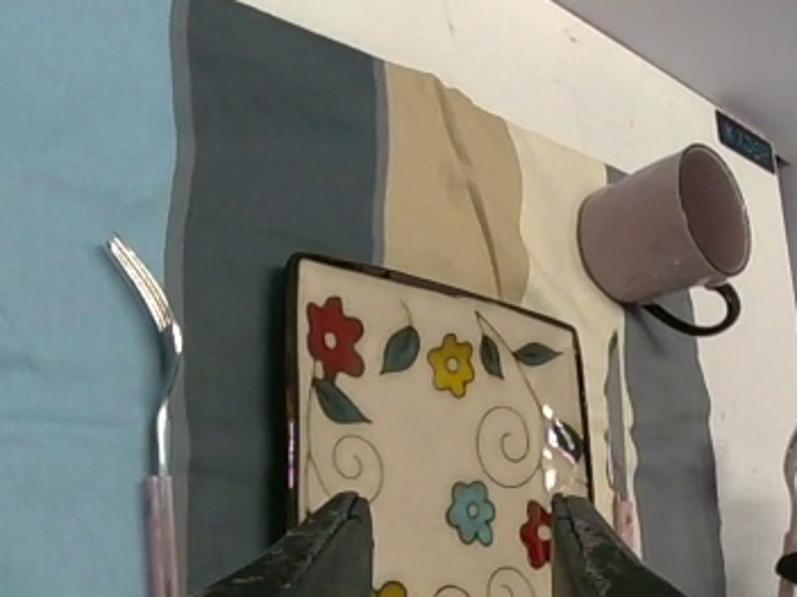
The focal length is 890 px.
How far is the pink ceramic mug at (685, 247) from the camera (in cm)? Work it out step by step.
Physical size ≈ 10.9 cm
Edge pixels: (603, 289), (745, 218)
Apparent size = sqrt((745 - 603)^2 + (289 - 218)^2) = 159 px
Depth = focal length * physical size / apparent size = 890 * 10.9 / 159 = 61.0 cm
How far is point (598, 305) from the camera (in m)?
0.606
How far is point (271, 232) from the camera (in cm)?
42.2
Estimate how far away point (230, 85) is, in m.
0.420
